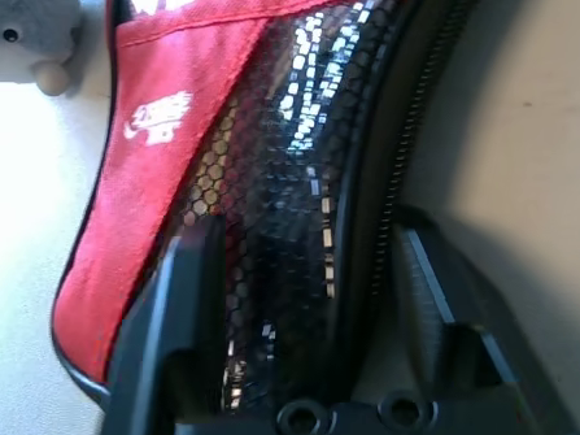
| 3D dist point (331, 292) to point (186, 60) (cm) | 8.0 |
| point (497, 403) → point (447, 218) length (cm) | 6.2 |
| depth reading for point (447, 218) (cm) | 12.1 |
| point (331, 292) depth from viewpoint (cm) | 10.7 |
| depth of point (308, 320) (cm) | 10.9 |
